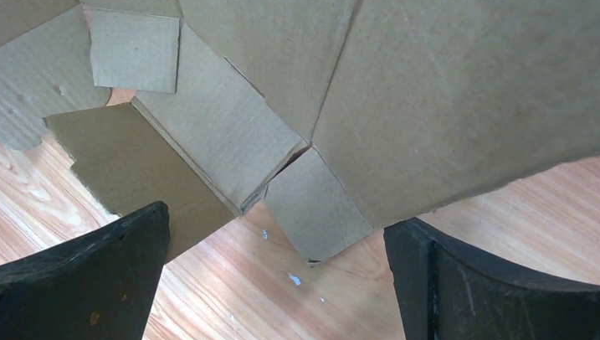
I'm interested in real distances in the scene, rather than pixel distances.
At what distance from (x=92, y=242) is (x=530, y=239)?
0.165 m

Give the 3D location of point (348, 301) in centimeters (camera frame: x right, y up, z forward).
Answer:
(2.3, -6.2, 17.1)

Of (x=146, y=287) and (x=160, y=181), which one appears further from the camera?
(x=160, y=181)

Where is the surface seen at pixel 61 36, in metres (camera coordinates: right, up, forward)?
(-0.129, 0.072, 0.188)

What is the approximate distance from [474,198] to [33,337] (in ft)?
0.517

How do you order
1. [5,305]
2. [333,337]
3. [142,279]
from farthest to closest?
1. [333,337]
2. [142,279]
3. [5,305]

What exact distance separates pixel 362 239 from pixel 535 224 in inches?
2.85

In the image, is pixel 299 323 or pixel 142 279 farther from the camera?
pixel 299 323

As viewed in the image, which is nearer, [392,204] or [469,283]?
[469,283]

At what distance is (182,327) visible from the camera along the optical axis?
19.1 centimetres

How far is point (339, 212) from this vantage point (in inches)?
6.51

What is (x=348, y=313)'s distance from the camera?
171 millimetres

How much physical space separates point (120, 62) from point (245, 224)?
10.9cm

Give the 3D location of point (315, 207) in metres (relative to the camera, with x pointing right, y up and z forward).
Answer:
(0.007, -0.017, 0.169)

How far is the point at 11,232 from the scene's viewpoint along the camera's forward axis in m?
0.217

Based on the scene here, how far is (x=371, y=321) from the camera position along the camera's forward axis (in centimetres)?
16.9

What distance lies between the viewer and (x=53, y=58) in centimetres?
18.9

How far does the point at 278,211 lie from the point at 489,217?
0.309ft

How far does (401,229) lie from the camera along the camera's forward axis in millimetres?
126

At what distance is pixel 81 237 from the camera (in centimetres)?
10.3

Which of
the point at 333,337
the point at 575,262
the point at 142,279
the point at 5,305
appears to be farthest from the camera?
the point at 333,337

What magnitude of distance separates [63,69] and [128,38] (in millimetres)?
44

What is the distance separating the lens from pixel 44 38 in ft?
0.603
